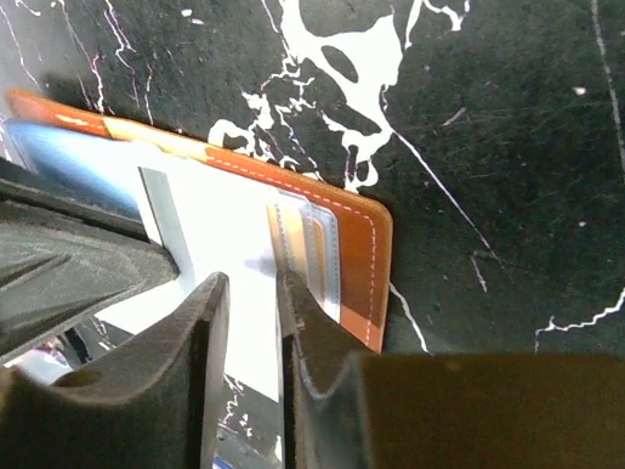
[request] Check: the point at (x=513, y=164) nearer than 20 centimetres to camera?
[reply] yes
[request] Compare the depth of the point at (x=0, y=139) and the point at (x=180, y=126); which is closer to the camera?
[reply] The point at (x=180, y=126) is in front.
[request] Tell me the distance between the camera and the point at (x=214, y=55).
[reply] Depth: 12.6 centimetres.
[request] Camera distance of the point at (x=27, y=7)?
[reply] 16.1 centimetres from the camera.
